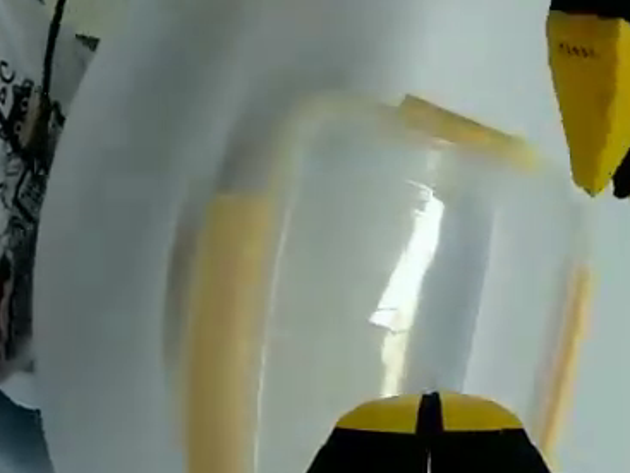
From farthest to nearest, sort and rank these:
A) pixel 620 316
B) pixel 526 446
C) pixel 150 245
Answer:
pixel 620 316 → pixel 150 245 → pixel 526 446

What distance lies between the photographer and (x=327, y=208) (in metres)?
0.199

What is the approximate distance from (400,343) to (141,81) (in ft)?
0.727

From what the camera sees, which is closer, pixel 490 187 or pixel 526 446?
pixel 526 446

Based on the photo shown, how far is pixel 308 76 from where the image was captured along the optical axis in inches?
7.87

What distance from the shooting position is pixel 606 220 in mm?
221

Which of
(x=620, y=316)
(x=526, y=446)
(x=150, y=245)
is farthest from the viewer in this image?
(x=620, y=316)

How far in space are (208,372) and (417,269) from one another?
135mm

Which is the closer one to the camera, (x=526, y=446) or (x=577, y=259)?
(x=526, y=446)

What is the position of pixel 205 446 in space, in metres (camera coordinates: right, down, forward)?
(-0.075, 0.122, 0.186)

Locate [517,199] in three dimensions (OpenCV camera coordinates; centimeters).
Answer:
(13.3, -2.5, 21.2)

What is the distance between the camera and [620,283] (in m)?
0.222

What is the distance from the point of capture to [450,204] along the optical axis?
0.678ft

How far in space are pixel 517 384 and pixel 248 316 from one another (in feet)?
0.606

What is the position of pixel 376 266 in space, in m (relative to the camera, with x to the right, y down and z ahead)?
(0.034, 0.017, 0.201)

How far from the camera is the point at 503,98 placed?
8.40 inches

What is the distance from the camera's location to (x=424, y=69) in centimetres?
20.8

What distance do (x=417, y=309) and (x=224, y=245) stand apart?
0.116 metres

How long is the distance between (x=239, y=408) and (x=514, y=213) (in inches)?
8.32

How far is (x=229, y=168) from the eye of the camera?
0.194m

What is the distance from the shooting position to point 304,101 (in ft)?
0.654

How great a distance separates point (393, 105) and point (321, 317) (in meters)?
0.131

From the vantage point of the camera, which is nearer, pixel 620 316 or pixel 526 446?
pixel 526 446
